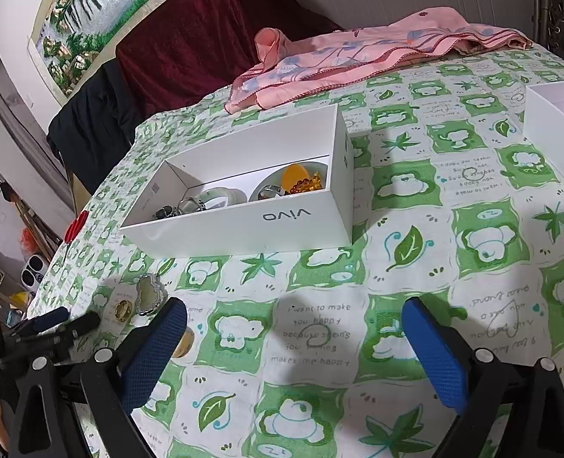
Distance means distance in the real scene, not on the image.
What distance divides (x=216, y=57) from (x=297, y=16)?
238 millimetres

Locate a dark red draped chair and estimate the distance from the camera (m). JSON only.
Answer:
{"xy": [211, 42], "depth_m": 0.455}

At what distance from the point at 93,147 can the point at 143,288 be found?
0.914 meters

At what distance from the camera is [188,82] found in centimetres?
54.7

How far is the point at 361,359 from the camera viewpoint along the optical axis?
4.06 inches

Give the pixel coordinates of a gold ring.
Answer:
(123, 311)

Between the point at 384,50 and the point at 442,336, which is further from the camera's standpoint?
the point at 384,50

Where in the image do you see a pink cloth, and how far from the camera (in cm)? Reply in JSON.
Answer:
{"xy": [352, 59], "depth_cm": 31.3}

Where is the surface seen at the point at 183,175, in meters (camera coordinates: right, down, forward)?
(-0.105, -0.056, 0.262)

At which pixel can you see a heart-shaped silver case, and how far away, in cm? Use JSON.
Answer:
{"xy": [150, 293], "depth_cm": 19.4}

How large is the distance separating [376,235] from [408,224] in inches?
0.77

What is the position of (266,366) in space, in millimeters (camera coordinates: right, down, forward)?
(-8, 69, 120)

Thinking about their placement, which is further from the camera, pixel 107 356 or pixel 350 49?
pixel 350 49

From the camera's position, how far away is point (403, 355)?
3.76 inches

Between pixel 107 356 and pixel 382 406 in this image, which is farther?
pixel 382 406

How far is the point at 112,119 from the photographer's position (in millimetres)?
758

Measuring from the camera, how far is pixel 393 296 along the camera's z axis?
0.115 meters

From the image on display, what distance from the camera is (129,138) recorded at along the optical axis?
806 mm

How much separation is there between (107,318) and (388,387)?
0.240 meters

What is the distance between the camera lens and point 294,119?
0.189 meters

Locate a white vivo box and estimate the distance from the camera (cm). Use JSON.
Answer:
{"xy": [249, 208], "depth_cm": 13.9}

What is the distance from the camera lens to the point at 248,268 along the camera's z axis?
0.169 metres
